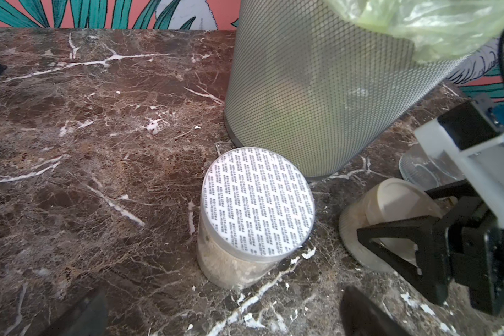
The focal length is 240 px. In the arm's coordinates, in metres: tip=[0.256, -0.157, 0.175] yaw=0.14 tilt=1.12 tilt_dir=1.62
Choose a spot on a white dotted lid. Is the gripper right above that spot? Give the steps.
White dotted lid: pixel (257, 200)
Going straight down, the gripper lands at: (189, 331)
Error right in the picture ≈ 0.032 m
Error up in the picture ≈ 0.065 m
Picture right, in the arm's axes = (cos(yaw), sin(yaw)) = (cos(0.14), sin(0.14)) = (0.990, 0.140)
Picture up, in the arm's axes = (-sin(yaw), cos(yaw)) = (-0.140, 0.990)
Move = error right * picture right + error up * picture up = 0.032 * (0.990, 0.140) + 0.065 * (-0.140, 0.990) = (0.023, 0.069) m
Goal = tip + move = (0.256, -0.157) + (0.023, 0.069) = (0.279, -0.088) m
Distance to move = sqrt(0.023^2 + 0.069^2) = 0.073 m
Lined up (within 0.02 m)? 0.073 >= 0.02, so no
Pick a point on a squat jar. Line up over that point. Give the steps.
Squat jar: pixel (392, 212)
Going straight down, the gripper lands at: (189, 331)
Error right in the picture ≈ 0.188 m
Error up in the picture ≈ 0.090 m
Picture right, in the arm's axes = (cos(yaw), sin(yaw)) = (cos(0.14), sin(0.14)) = (0.990, 0.140)
Picture up, in the arm's axes = (-sin(yaw), cos(yaw)) = (-0.140, 0.990)
Move = error right * picture right + error up * picture up = 0.188 * (0.990, 0.140) + 0.090 * (-0.140, 0.990) = (0.174, 0.115) m
Goal = tip + move = (0.256, -0.157) + (0.174, 0.115) = (0.430, -0.042) m
Distance to move = sqrt(0.174^2 + 0.115^2) = 0.209 m
Lined up before moving (within 0.02 m)? 0.209 >= 0.02, so no
